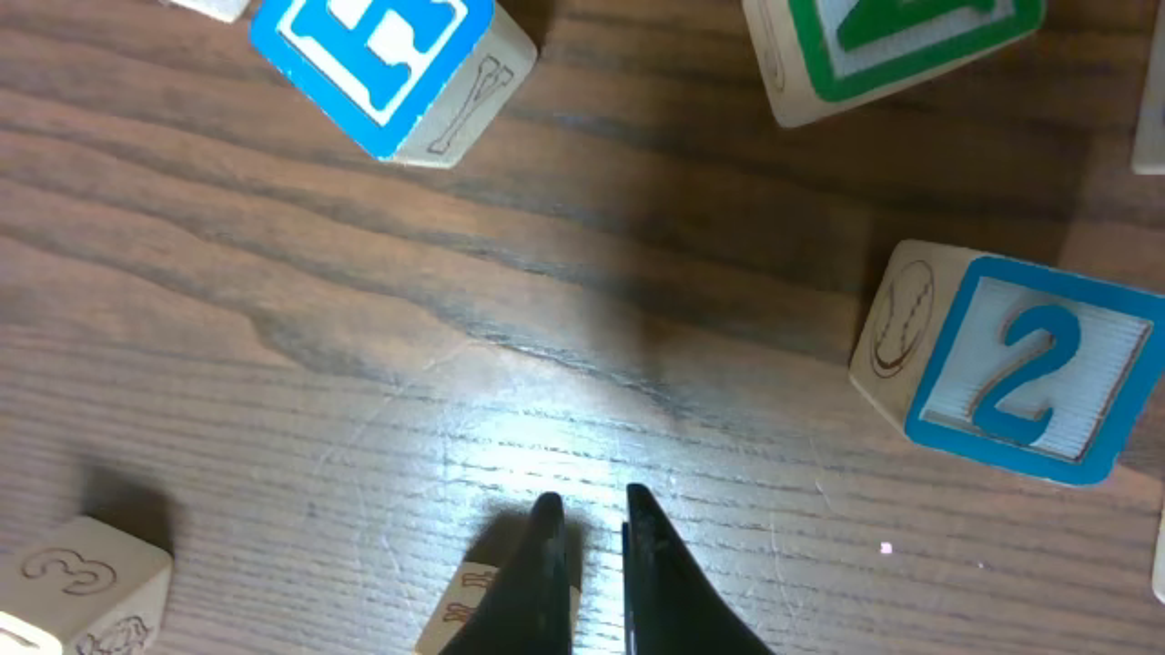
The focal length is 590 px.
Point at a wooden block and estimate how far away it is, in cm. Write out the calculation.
Location: (1009, 355)
Edge pixels: (983, 461), (1032, 265)
Size in the image = √((1032 − 983)² + (461 − 265)²) = 202 px
Physical size ≈ 3.0 cm
Distance from the camera = focal length × physical size ÷ size in the image = 590 × 3.0 ÷ 202 = 8.8 cm
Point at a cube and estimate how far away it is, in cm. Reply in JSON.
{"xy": [847, 51], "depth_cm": 7.9}
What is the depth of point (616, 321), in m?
0.123
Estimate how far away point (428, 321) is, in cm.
12.9
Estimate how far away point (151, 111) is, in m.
0.129
